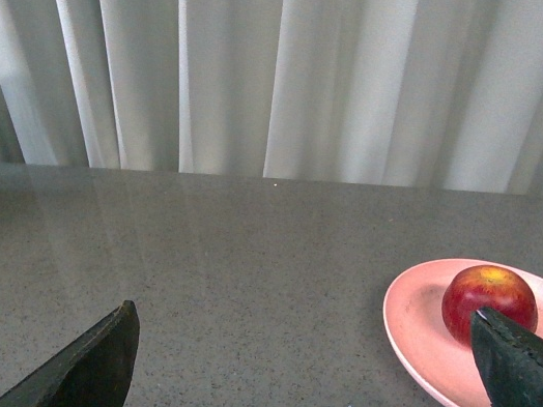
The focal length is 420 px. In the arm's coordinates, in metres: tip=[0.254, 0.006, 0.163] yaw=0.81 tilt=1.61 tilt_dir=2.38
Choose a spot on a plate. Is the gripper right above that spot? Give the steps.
Plate: at (441, 365)
Spot straight below the gripper: below the image
Gap right in the image ≈ 0.164 m
Gap up in the image ≈ 0.199 m
Image right, in the arm's axes = (cos(yaw), sin(yaw)) = (cos(0.81), sin(0.81)) = (0.689, 0.724)
Image up, in the arm's axes = (-sin(yaw), cos(yaw)) = (-0.724, 0.689)
Move = gap right × image right + gap up × image up = 0.164 × (0.689, 0.724) + 0.199 × (-0.724, 0.689) = (-0.031, 0.256) m
Target = tip + move = (0.254, 0.006) + (-0.031, 0.256) = (0.223, 0.262) m
Length of the move = √((-0.031)² + 0.256²) = 0.258 m
Lined up (within 0.02 m)? 0.258 ≥ 0.02, so no
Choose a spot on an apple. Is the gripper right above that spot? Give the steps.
Apple: at (494, 287)
Spot straight below the gripper: below the image
Gap right in the image ≈ 0.205 m
Gap up in the image ≈ 0.223 m
Image right, in the arm's axes = (cos(yaw), sin(yaw)) = (cos(0.81), sin(0.81)) = (0.689, 0.724)
Image up, in the arm's axes = (-sin(yaw), cos(yaw)) = (-0.724, 0.689)
Move = gap right × image right + gap up × image up = 0.205 × (0.689, 0.724) + 0.223 × (-0.724, 0.689) = (-0.020, 0.302) m
Target = tip + move = (0.254, 0.006) + (-0.020, 0.302) = (0.234, 0.308) m
Length of the move = √((-0.020)² + 0.302²) = 0.303 m
Lined up (within 0.02 m)? 0.303 ≥ 0.02, so no
